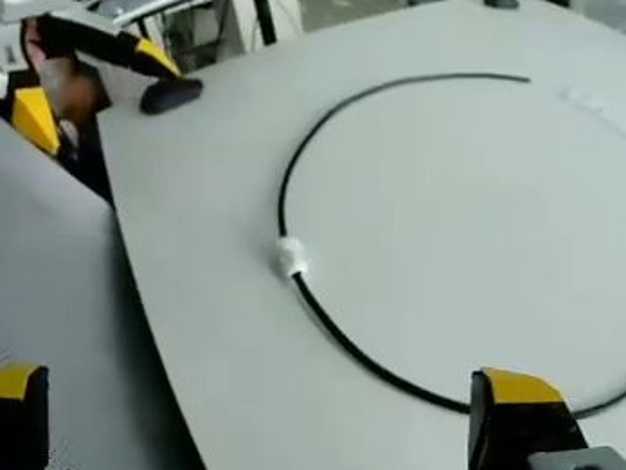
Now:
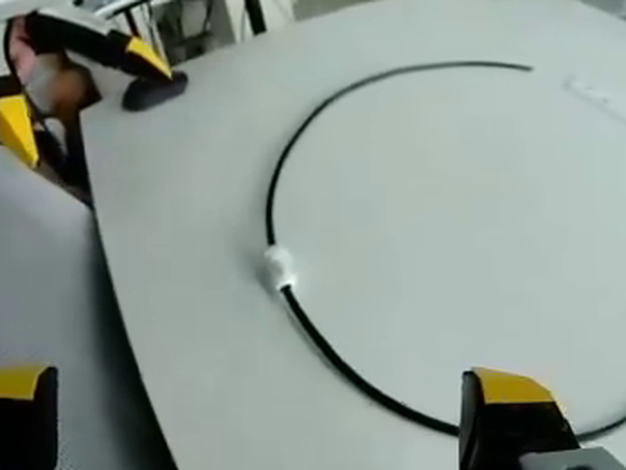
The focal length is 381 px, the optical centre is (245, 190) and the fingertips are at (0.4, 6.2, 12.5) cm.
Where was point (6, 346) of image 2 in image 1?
[27, 342]
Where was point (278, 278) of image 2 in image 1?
[289, 266]
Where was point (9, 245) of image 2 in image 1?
[32, 241]
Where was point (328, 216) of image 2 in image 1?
[336, 213]
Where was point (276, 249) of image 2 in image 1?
[287, 239]
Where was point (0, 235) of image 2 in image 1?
[24, 230]
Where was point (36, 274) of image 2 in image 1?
[57, 270]
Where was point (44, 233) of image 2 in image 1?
[65, 229]
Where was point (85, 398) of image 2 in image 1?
[103, 395]
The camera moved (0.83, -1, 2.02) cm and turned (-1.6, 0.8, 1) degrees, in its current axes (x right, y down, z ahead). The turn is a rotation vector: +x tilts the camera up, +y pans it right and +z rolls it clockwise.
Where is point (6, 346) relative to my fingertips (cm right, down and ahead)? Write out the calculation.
In image 1: (27, 342)
Lens distortion: too large to triangulate
Estimated depth ≈ 20.1 cm
Right of the camera ≈ -15.9 cm
Down from the camera ≈ 10.3 cm
Offset = (right, down, depth) − fingertips = (-15.9, 10.3, 20.1) − (0.4, 6.2, 12.5) = (-16.3, 4.1, 7.6) cm
If I closed now, would that point be between the fingertips? no
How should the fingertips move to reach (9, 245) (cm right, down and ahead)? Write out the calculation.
In image 1: (32, 241)
Lens distortion: too large to triangulate
Estimated depth ≈ 26.4 cm
Right of the camera ≈ -19.1 cm
Down from the camera ≈ 4.4 cm
Offset = (right, down, depth) − fingertips = (-19.1, 4.4, 26.4) − (0.4, 6.2, 12.5) = (-19.5, -1.8, 13.9) cm
If I closed now, would that point be between the fingertips? no
